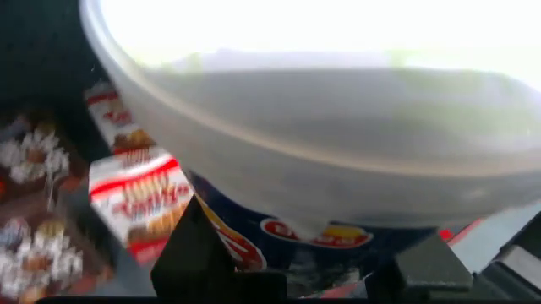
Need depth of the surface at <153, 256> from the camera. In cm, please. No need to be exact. roughly 35 cm
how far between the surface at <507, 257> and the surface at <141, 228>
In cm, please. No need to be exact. roughly 58 cm
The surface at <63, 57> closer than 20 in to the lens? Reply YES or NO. YES
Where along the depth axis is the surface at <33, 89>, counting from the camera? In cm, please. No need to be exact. roughly 38 cm
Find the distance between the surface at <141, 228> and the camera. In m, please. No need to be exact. roughly 0.31 m
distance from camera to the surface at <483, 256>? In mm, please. roughly 532 mm
